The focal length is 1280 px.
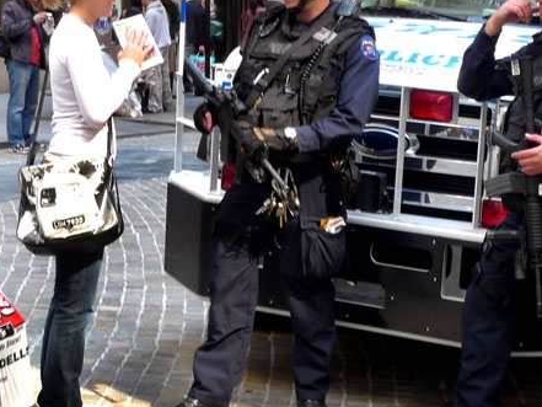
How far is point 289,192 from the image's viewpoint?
4.91 metres

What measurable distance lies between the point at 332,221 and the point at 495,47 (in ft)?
3.28

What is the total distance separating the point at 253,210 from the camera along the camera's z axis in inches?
202

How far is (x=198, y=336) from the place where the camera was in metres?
6.72

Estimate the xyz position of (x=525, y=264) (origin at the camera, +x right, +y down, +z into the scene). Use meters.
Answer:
(0.93, 0.22, 4.65)

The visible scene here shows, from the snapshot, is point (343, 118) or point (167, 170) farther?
point (167, 170)

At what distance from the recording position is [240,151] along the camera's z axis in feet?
16.0

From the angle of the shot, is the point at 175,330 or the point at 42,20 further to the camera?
the point at 42,20

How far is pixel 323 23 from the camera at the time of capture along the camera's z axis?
5025 mm

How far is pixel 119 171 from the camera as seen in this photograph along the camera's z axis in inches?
513

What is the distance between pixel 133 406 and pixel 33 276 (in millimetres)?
2739

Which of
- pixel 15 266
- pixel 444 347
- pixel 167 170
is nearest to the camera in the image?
pixel 444 347

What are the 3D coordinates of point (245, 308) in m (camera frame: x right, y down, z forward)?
(-0.11, 0.43, 5.23)

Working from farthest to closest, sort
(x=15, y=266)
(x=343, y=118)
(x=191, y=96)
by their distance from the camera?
(x=191, y=96) → (x=15, y=266) → (x=343, y=118)

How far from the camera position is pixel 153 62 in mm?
4752

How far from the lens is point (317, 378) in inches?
204

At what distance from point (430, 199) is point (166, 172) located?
790 centimetres

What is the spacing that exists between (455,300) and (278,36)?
1281 mm

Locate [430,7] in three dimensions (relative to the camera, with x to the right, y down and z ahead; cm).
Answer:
(81, -99, 644)

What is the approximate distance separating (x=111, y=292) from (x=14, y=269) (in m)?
0.92

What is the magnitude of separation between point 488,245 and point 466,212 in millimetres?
419

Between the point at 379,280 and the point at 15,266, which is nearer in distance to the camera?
the point at 379,280

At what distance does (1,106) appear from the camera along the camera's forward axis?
19.7 m
